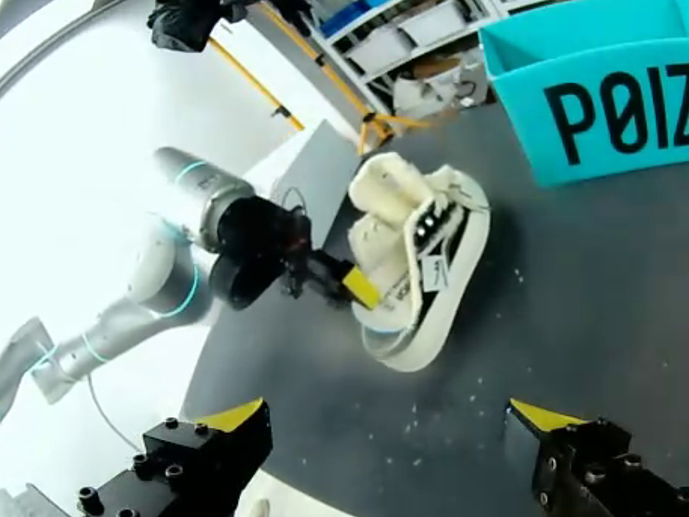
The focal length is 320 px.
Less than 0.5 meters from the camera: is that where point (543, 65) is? yep
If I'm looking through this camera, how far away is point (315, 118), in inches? approx. 91.5 inches
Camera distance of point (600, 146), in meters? approx. 0.247 meters
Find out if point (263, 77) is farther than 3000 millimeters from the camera nope
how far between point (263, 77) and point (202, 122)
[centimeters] approx. 70.0 centimeters
